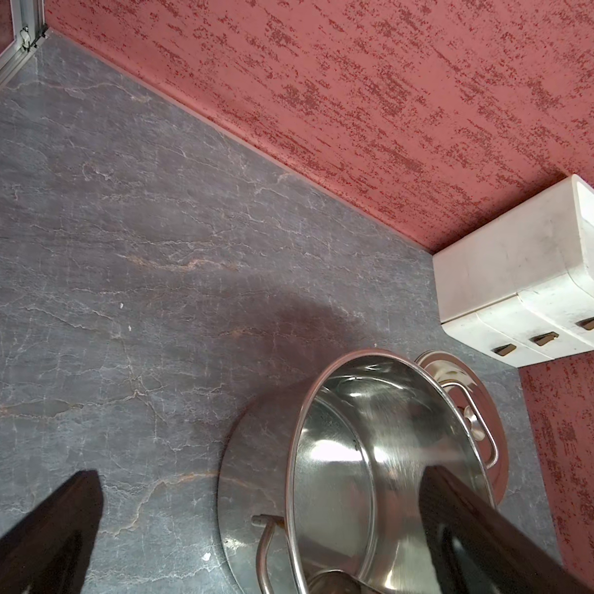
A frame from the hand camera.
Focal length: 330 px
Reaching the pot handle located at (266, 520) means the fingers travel 0.4 cm right, 18.4 cm down and 10.0 cm forward.
